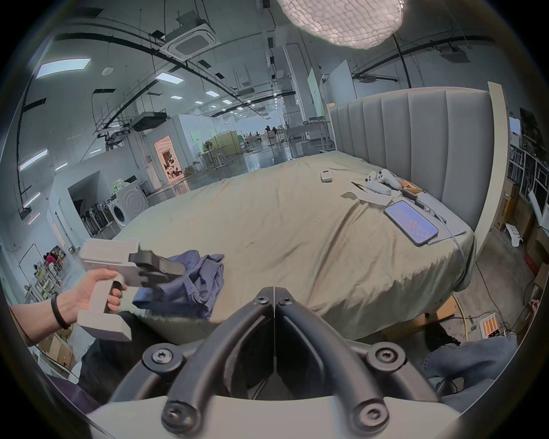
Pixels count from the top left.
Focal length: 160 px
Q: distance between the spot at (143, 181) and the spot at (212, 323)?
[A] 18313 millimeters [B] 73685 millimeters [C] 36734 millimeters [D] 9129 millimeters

D

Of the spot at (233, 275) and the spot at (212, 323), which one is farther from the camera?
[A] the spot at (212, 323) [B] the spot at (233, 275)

B

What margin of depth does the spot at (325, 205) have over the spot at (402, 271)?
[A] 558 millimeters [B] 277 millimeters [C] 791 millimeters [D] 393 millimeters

B

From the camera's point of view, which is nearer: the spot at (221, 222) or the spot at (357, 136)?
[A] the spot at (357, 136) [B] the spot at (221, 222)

B

